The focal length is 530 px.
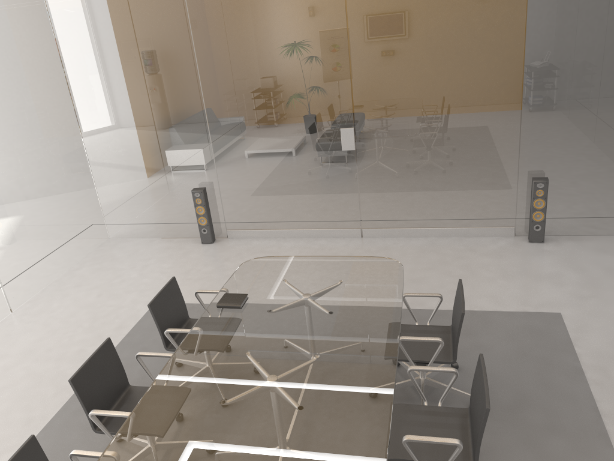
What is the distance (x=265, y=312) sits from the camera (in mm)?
3624

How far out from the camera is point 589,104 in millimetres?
5251

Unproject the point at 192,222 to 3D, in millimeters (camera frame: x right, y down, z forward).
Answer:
(-1458, -103, 6785)

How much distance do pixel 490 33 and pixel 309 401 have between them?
4.10 metres

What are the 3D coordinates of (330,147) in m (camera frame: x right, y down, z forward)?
(0.27, -0.93, 5.99)

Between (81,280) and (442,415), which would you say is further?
(81,280)

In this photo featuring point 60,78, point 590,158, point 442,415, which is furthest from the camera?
point 60,78

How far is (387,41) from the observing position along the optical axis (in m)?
5.41

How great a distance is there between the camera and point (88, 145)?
6.66 m

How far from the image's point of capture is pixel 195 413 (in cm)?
277

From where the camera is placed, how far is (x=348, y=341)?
3.22 m

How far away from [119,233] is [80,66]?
7.04ft

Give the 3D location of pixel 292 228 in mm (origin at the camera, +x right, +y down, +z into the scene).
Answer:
(-180, -18, 6505)

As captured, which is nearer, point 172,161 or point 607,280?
point 607,280

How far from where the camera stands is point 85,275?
244 inches

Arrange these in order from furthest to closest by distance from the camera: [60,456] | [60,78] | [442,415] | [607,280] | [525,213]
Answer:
[60,78], [525,213], [607,280], [60,456], [442,415]

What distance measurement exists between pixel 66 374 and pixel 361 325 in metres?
2.65

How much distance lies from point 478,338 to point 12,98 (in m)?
5.16

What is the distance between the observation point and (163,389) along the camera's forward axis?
9.77 feet

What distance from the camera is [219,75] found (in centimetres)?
593

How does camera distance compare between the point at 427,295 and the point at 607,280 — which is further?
the point at 607,280

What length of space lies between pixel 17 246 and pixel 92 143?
65.4 inches

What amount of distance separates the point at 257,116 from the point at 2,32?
272cm
